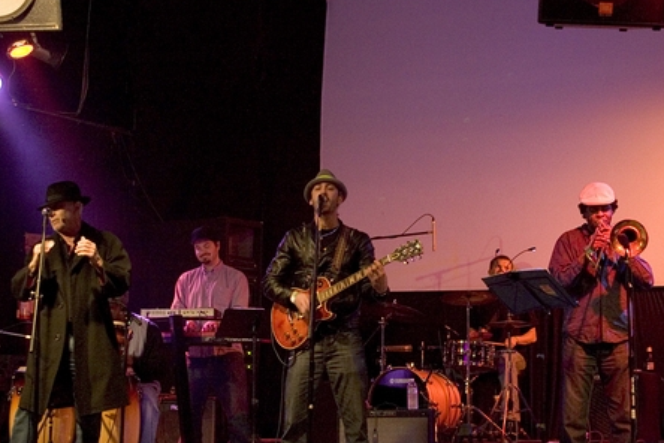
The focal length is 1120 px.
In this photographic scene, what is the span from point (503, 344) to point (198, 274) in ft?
10.1

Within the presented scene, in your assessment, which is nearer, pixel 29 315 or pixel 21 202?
pixel 29 315

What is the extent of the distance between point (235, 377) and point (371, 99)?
3.35m

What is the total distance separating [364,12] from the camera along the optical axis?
11913 millimetres

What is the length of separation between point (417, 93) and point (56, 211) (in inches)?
226

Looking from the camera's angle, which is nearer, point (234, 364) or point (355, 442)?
point (355, 442)

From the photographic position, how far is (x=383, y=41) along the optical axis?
38.6ft

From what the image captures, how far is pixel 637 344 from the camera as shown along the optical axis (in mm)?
10069

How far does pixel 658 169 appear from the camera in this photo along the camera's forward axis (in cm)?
987

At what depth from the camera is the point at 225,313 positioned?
927 cm

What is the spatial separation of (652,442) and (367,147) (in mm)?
4234

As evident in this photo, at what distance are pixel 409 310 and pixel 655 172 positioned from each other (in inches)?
102

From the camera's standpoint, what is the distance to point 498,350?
996 centimetres

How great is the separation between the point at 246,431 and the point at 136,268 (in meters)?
3.27

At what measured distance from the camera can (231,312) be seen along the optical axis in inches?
365

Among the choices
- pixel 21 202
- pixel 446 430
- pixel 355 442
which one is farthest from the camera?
pixel 21 202

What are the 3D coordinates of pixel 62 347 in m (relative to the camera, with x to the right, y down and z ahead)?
(-1.49, 0.70, 6.31)

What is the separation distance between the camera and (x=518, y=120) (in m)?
10.8

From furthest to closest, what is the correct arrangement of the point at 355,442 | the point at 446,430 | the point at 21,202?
the point at 21,202, the point at 446,430, the point at 355,442

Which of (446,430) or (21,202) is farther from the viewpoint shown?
(21,202)

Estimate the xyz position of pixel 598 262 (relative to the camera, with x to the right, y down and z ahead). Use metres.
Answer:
(1.77, 0.27, 7.32)

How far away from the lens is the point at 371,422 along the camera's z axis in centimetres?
850

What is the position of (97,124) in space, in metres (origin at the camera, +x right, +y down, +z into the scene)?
(-2.64, -1.09, 12.76)
